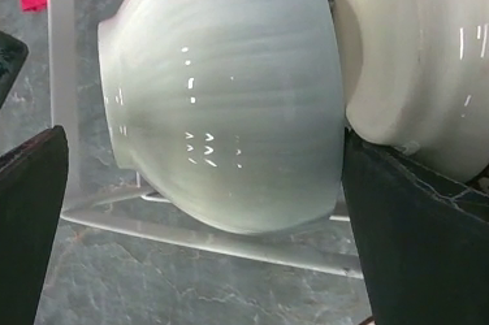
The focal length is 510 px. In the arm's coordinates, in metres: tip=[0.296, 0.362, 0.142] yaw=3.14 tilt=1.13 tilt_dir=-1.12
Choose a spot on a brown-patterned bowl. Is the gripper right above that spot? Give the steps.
Brown-patterned bowl: at (479, 5)
Where the gripper would land: (202, 146)
Offset right in the picture ≈ 0.076 m
Offset up in the picture ≈ 0.030 m
Picture right, in the arm's axes = (cos(yaw), sin(yaw)) = (cos(3.14), sin(3.14)) = (-1.000, 0.002)
Picture up, in the arm's axes = (-sin(yaw), cos(yaw)) = (-0.002, -1.000)
Move = offset right × picture right + offset up × picture up = 0.076 × (-1.000, 0.002) + 0.030 × (-0.002, -1.000) = (-0.076, -0.030) m
New position = tip + move = (0.296, 0.362) + (-0.076, -0.030) = (0.220, 0.332) m
Distance to move = √((-0.076)² + (-0.030)²) = 0.082 m
Lined up (within 0.02 m)? 0.082 ≥ 0.02, so no
